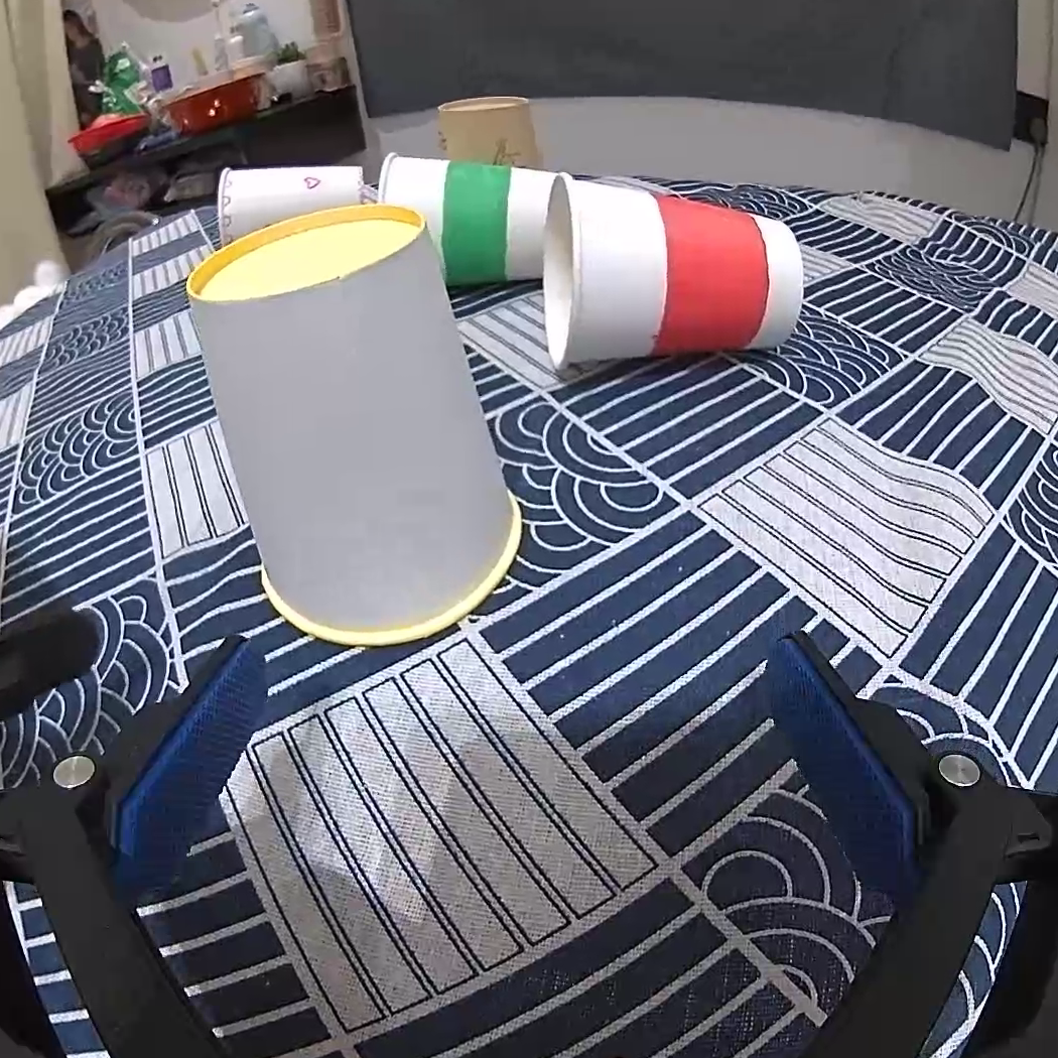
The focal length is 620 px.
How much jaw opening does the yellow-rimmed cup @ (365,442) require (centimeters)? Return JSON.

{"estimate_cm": 5.7}

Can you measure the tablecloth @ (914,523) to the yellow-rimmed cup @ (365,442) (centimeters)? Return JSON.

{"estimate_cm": 15.6}

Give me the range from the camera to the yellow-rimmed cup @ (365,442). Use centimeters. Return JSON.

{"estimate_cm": 12.1}

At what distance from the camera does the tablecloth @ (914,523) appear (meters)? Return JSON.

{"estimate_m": 0.157}

